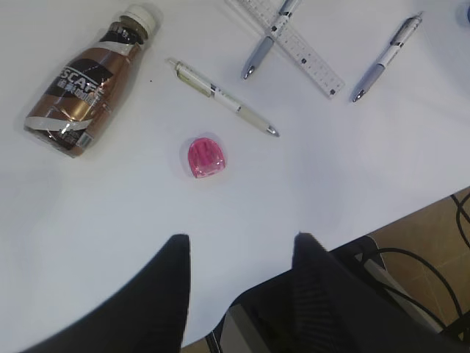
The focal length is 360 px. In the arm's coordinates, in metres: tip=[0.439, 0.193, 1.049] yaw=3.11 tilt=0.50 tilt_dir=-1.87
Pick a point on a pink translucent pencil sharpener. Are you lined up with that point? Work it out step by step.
Pink translucent pencil sharpener: pixel (206, 158)
Spot straight below the gripper: (202, 220)
Error right in the picture ≈ 0.003 m
Error up in the picture ≈ 0.066 m
Picture right, in the arm's axes = (cos(yaw), sin(yaw)) = (cos(3.11), sin(3.11)) = (-1.000, 0.032)
Picture up, in the arm's axes = (-sin(yaw), cos(yaw)) = (-0.032, -1.000)
Move = error right * picture right + error up * picture up = 0.003 * (-1.000, 0.032) + 0.066 * (-0.032, -1.000) = (-0.005, -0.066) m
Target = tip + move = (0.439, 0.193) + (-0.005, -0.066) = (0.434, 0.127) m
Length of the move = sqrt((-0.005)^2 + (-0.066)^2) = 0.066 m
Lined up (within 0.02 m)? 0.066 >= 0.02, so no
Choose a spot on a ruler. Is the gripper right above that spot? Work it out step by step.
Ruler: pixel (335, 82)
Spot straight below the gripper: (202, 220)
Error right in the picture ≈ 0.154 m
Error up in the picture ≈ 0.162 m
Picture right, in the arm's axes = (cos(yaw), sin(yaw)) = (cos(3.11), sin(3.11)) = (-1.000, 0.032)
Picture up, in the arm's axes = (-sin(yaw), cos(yaw)) = (-0.032, -1.000)
Move = error right * picture right + error up * picture up = 0.154 * (-1.000, 0.032) + 0.162 * (-0.032, -1.000) = (-0.159, -0.157) m
Target = tip + move = (0.439, 0.193) + (-0.159, -0.157) = (0.280, 0.036) m
Length of the move = sqrt((-0.159)^2 + (-0.157)^2) = 0.223 m
Lined up (within 0.02 m)? 0.223 >= 0.02, so no
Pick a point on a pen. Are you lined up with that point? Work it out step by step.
Pen: pixel (186, 73)
Spot straight below the gripper: (202, 220)
Error right in the picture ≈ -0.020 m
Error up in the picture ≈ 0.160 m
Picture right, in the arm's axes = (cos(yaw), sin(yaw)) = (cos(3.11), sin(3.11)) = (-1.000, 0.032)
Picture up, in the arm's axes = (-sin(yaw), cos(yaw)) = (-0.032, -1.000)
Move = error right * picture right + error up * picture up = -0.020 * (-1.000, 0.032) + 0.160 * (-0.032, -1.000) = (0.015, -0.161) m
Target = tip + move = (0.439, 0.193) + (0.015, -0.161) = (0.454, 0.032) m
Length of the move = sqrt(0.015^2 + (-0.161)^2) = 0.162 m
Lined up (within 0.02 m)? 0.162 >= 0.02, so no
